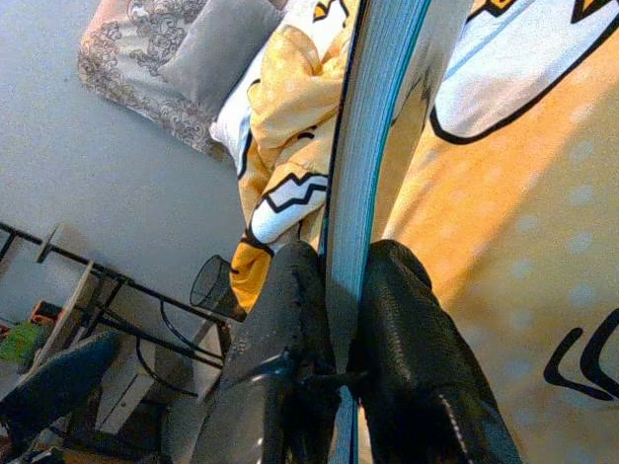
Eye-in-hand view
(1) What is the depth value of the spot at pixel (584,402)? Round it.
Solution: Roughly 16 centimetres from the viewpoint.
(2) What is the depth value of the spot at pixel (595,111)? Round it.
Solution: Roughly 20 centimetres from the viewpoint.
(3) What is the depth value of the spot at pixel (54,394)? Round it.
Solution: Roughly 23 centimetres from the viewpoint.
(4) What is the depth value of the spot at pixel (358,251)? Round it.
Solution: Roughly 7 centimetres from the viewpoint.
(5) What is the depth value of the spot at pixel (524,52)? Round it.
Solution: Roughly 26 centimetres from the viewpoint.
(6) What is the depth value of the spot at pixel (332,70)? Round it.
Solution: Roughly 37 centimetres from the viewpoint.
